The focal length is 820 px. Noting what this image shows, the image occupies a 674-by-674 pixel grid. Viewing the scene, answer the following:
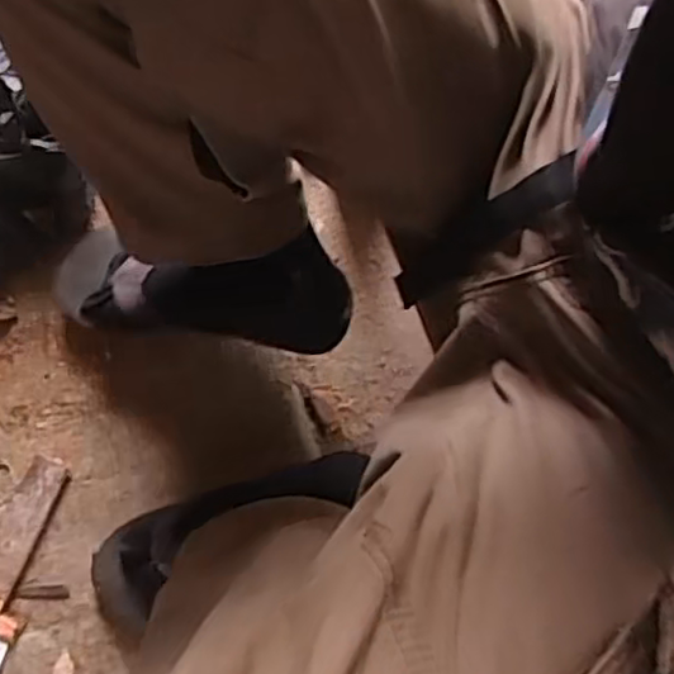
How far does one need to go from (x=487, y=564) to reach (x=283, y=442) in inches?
17.96

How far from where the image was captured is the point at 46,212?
750mm

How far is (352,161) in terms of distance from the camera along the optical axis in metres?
0.463

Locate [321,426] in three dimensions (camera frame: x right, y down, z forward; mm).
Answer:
(-19, 79, 808)

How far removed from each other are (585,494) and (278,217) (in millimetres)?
281

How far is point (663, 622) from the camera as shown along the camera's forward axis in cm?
37.4

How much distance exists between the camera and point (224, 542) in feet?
1.917

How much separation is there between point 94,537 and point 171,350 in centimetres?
18.2

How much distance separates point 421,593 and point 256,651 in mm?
71

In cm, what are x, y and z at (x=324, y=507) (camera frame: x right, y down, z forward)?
(-1.2, 11.7, 61.5)

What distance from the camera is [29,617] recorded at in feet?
2.493

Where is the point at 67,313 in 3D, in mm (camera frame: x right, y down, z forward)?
(-252, -25, 752)

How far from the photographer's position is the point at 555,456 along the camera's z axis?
426 mm

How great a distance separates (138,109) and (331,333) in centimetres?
31.1

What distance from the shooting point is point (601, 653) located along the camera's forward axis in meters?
0.350

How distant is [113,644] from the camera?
757 mm

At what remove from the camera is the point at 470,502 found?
1.287 ft
